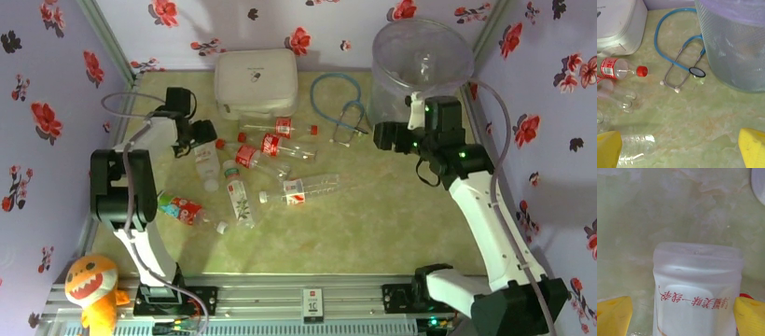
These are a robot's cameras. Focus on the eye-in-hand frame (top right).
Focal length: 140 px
lateral correction for the white case at x=603, y=26 ... left
fingertip advance needed to reach the red-labelled bottles at x=614, y=68 ... 29.2 cm
the red-labelled bottles at x=614, y=68 side relative to gripper (left/right) ... left
